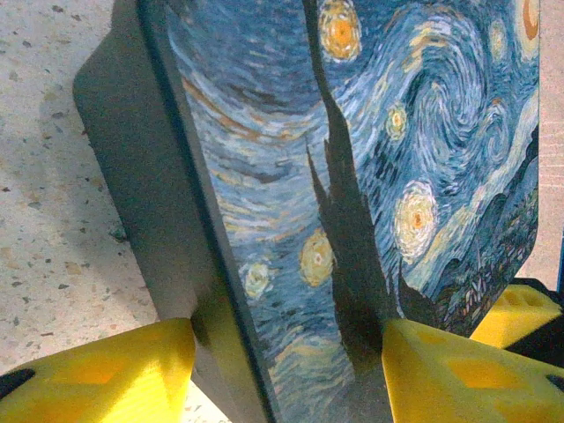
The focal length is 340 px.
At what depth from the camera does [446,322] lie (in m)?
0.12

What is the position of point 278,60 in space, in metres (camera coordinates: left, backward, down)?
(0.001, -0.060, -0.026)

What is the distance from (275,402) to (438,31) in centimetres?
10.0

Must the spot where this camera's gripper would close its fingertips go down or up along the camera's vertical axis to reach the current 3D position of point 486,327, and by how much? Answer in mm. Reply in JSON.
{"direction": "down", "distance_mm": 32}

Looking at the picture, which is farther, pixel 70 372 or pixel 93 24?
pixel 93 24

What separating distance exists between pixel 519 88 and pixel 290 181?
125 millimetres

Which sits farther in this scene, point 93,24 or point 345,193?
point 93,24

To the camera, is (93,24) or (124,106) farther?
(93,24)

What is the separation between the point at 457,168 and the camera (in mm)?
109

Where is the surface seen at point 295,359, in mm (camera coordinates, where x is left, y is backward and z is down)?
(-3, -71, 31)

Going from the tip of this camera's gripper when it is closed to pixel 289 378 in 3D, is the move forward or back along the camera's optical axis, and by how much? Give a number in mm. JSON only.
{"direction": "back", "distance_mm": 23}

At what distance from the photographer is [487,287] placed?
0.14 m

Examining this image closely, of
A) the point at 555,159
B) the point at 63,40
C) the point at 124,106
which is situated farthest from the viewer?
the point at 555,159

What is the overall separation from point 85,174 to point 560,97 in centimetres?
59.0

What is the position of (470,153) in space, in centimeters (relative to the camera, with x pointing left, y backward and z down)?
(-6.2, -11.3, -1.9)

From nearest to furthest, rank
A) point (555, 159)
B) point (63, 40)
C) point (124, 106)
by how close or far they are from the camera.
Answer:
point (124, 106)
point (63, 40)
point (555, 159)

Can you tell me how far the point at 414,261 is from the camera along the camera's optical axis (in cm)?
9.7

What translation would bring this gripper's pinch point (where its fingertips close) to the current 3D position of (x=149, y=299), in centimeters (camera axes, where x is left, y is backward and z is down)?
(5.0, -3.3, -0.2)

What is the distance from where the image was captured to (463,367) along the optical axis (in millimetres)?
69

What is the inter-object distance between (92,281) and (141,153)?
0.07 m

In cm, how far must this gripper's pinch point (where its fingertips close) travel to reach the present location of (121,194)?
6.1

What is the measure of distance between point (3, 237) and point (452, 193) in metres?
0.14

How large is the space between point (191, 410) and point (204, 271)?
108 millimetres

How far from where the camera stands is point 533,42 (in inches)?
5.54

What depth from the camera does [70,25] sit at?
0.10 metres

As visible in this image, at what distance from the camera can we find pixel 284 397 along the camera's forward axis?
2.76 inches

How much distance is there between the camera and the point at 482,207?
125 millimetres
